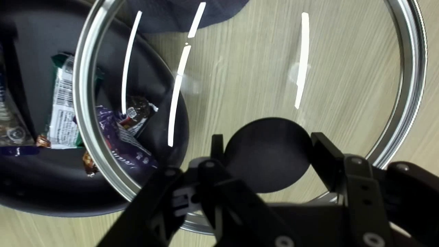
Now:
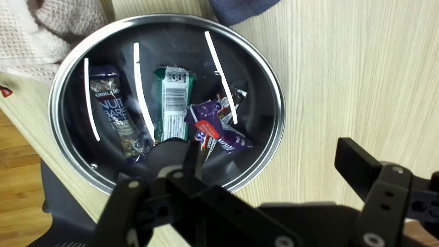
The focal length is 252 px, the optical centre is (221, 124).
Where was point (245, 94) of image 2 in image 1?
[156, 109]
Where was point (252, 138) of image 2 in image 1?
[159, 158]
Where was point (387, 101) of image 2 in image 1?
hidden
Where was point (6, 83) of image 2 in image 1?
out of view
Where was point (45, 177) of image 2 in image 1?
out of view
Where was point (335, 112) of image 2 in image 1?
hidden
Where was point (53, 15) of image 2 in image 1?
out of view
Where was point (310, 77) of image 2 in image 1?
[230, 110]
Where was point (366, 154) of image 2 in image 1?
on the gripper
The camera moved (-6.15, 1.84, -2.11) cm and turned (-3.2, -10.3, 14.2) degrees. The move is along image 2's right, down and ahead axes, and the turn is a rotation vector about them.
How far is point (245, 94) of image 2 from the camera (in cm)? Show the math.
In image 1: (156, 109)
Lens distortion: small
Without the rotation = (156, 109) rotated by (3.2, 10.3, -14.2) degrees = (199, 106)
Shift in x = 199 − 245 = -46 px
Pixels from centre = 199 − 221 = -22 px
Depth = (focal length × move right − pixels from centre × move ahead) / shift = (252 × (-6.15) − (-22) × (-2.11)) / (-46) = (-1549.8 − 46.42) / (-46) = -1596.22 / (-46) = 34.7 cm
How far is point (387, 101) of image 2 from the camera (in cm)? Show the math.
In image 1: hidden, so can't triangulate
Depth by eye ≈ 40.9 cm
